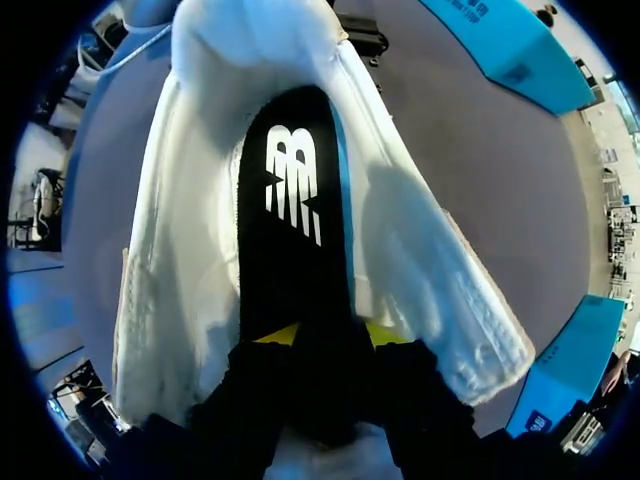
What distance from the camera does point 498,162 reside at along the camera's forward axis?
151 mm

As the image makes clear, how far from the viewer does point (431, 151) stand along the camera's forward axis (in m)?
0.142

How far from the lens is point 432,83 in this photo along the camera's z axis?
0.143m

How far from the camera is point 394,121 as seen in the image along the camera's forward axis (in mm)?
139

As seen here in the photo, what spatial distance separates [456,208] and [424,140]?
60 millimetres

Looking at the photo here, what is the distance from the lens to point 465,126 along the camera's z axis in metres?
0.146

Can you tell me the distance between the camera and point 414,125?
0.461ft

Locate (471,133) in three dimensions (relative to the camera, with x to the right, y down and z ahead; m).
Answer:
(0.130, -0.106, 0.147)

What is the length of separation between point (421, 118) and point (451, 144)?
3.4cm

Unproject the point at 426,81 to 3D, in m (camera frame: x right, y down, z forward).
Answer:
(0.089, -0.159, 0.142)

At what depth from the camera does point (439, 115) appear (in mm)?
143

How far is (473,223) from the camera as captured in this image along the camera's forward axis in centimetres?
14.7

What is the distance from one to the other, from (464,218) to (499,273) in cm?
6.9

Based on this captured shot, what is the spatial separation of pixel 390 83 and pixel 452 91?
0.074 metres

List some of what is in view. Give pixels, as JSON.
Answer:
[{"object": "shoe", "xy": [410, 259]}, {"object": "black insole", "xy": [289, 201]}]
